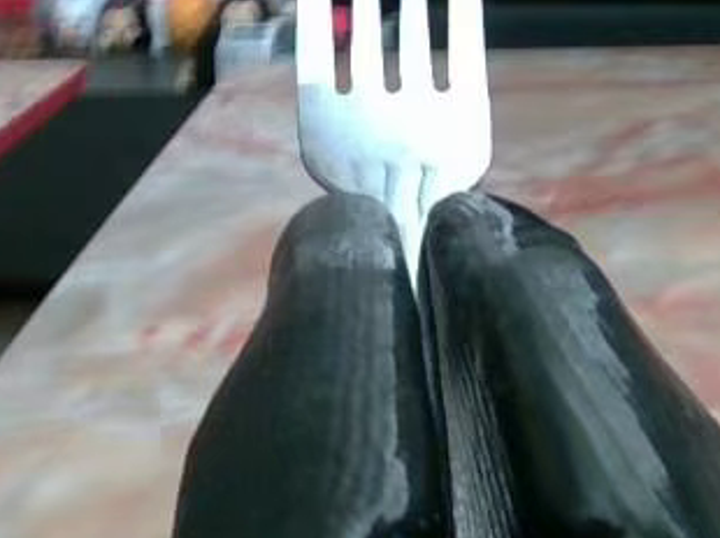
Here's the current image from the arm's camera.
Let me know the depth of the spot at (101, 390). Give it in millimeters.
around 368 millimeters
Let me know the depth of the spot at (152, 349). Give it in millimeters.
around 399 millimeters
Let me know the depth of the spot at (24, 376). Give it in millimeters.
around 379 millimeters
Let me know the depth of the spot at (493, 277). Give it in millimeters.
around 77 millimeters
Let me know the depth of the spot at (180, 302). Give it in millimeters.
around 438 millimeters
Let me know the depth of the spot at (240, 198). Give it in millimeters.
around 566 millimeters
